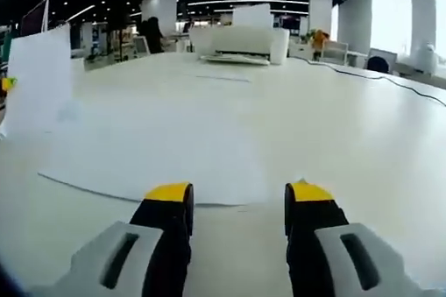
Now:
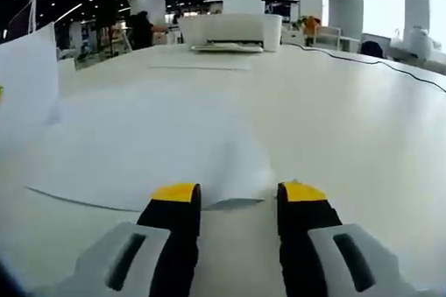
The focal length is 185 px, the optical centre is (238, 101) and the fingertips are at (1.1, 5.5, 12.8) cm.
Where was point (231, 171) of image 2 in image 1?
[231, 174]
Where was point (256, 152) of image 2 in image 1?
[257, 159]
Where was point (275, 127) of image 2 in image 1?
[277, 137]
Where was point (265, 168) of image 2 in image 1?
[264, 174]
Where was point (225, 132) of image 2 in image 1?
[231, 139]
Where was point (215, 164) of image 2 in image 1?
[217, 167]
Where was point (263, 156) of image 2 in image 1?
[264, 163]
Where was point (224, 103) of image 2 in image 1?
[231, 112]
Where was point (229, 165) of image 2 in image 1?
[229, 168]
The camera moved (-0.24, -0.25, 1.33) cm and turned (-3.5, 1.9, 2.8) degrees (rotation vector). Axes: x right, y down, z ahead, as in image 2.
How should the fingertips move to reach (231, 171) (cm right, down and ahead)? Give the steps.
In image 1: (231, 174)
Lens distortion: too large to triangulate
Depth: about 13.7 cm
Right of the camera: about -0.6 cm
Down from the camera: about 5.5 cm
From the fingertips = (right, down, depth) - fingertips = (-0.6, 5.5, 13.7) - (1.1, 5.5, 12.8) = (-1.7, 0.0, 0.9) cm
Would the fingertips close on that exact spot? maybe
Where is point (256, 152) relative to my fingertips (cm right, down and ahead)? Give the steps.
In image 1: (257, 159)
Lens distortion: small
Without the rotation = (257, 159) rotated by (3.5, -1.9, -2.8) degrees = (253, 146)
Parallax in y = 146 - 152 = -6 px, too small to triangulate
Depth: about 15.9 cm
Right of the camera = (x - centre x) * depth / focal length = (256 - 238) * 15.9 / 185 = 1.5 cm
Down from the camera = (y - centre y) * depth / focal length = (152 - 101) * 15.9 / 185 = 4.4 cm
From the fingertips = (right, down, depth) - fingertips = (1.5, 4.4, 15.9) - (1.1, 5.5, 12.8) = (0.4, -1.1, 3.1) cm
Would the fingertips close on that exact spot? no
